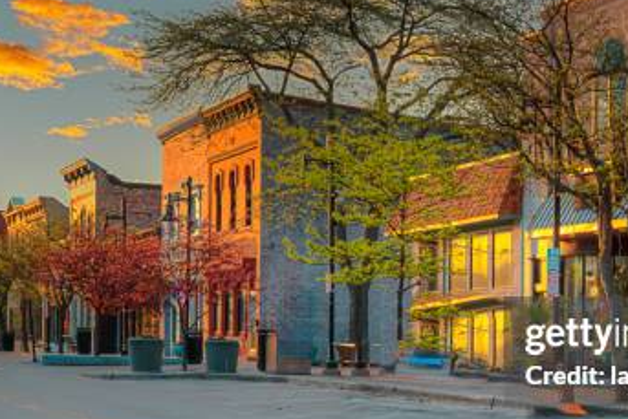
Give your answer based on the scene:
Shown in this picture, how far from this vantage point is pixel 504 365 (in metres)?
41.3

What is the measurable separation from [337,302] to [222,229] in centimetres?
730

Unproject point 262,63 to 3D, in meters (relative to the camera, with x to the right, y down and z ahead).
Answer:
(-1.65, -4.74, 47.16)

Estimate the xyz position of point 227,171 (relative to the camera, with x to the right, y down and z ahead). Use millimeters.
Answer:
(-3700, -1655, 62900)

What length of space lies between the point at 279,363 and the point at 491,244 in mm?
7800

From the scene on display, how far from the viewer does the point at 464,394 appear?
29559 mm

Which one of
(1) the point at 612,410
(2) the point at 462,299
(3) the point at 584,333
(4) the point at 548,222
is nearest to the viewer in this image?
(1) the point at 612,410

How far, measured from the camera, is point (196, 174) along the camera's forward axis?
222ft

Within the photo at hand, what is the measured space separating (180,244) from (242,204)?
4438 mm

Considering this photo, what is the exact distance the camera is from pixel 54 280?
2770 inches

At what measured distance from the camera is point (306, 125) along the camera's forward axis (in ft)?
192

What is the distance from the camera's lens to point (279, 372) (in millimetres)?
44780

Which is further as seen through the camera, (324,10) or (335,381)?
(324,10)

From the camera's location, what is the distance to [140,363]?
46.0m

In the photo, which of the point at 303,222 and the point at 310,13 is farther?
the point at 303,222

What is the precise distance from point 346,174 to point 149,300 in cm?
1887

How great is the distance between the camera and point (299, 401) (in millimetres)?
29701

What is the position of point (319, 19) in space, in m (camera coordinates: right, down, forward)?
(0.17, -5.89, 44.99)

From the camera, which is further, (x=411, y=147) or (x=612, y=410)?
(x=411, y=147)

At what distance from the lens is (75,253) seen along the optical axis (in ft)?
200

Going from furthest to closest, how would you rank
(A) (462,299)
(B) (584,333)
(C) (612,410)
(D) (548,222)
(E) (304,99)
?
(E) (304,99), (A) (462,299), (D) (548,222), (B) (584,333), (C) (612,410)

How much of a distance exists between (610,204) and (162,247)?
3566 centimetres

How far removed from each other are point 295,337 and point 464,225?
50.0 ft
